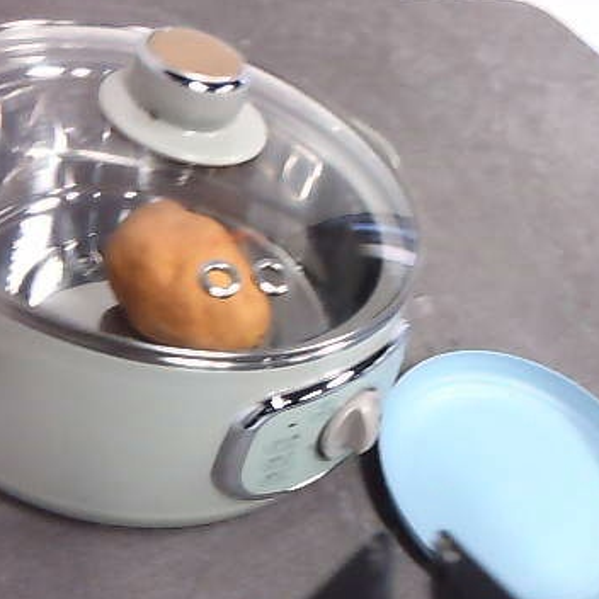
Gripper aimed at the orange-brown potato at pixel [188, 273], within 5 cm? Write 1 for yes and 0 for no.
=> 0
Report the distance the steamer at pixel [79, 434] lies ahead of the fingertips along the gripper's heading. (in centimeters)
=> 17.3 cm.
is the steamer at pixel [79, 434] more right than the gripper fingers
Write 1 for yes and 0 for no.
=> 0
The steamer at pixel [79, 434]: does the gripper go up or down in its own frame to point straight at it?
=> Down.
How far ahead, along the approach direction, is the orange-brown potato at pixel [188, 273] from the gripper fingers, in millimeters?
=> 245 mm.
